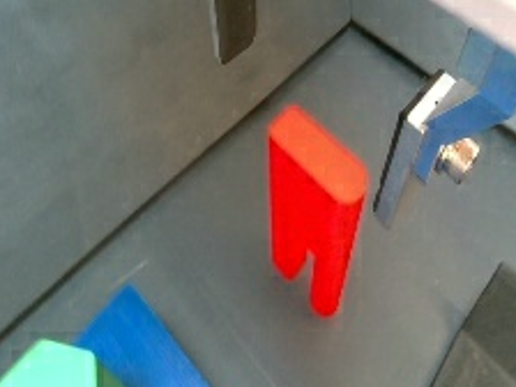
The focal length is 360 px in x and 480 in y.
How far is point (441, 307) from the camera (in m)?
0.242
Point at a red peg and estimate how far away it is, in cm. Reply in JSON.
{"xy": [316, 187], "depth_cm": 16.8}
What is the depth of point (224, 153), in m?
0.304
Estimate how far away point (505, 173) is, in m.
0.294
